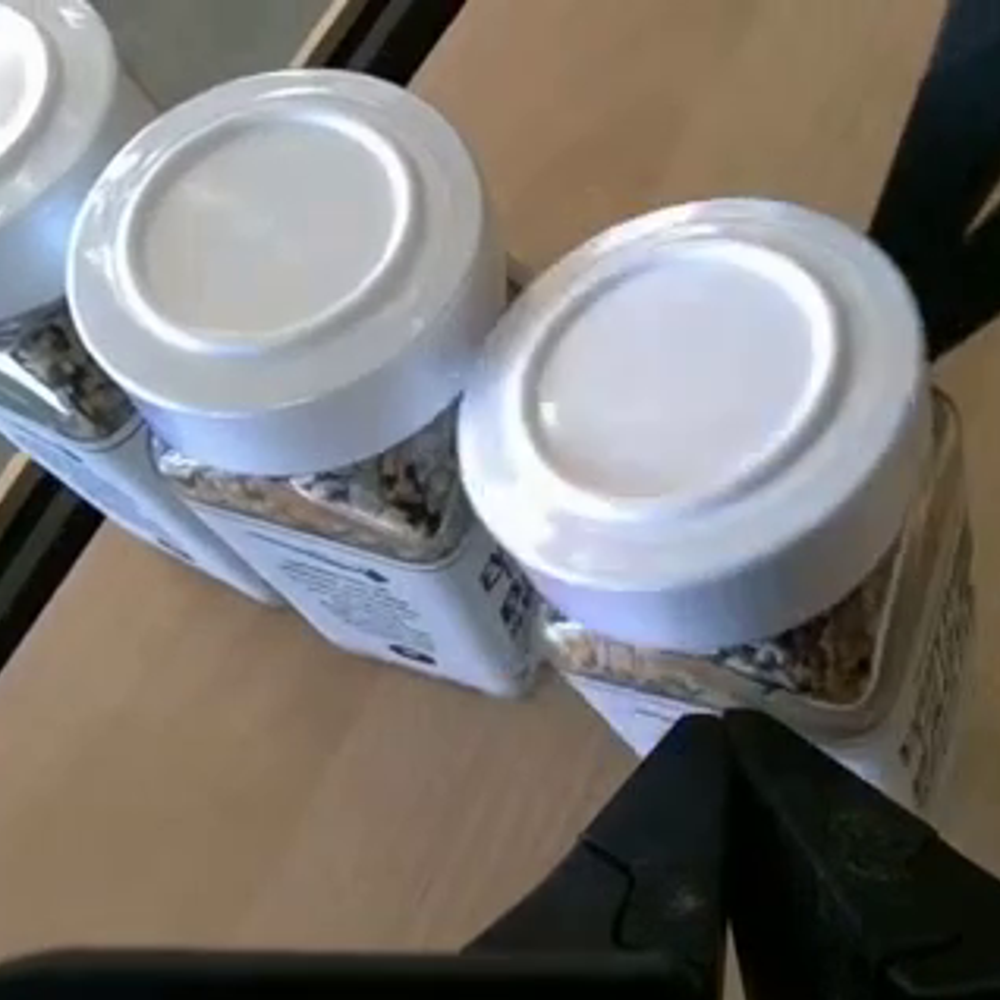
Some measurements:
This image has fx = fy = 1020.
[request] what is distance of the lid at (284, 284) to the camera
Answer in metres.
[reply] 0.102
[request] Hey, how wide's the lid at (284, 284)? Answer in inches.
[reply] 1.6
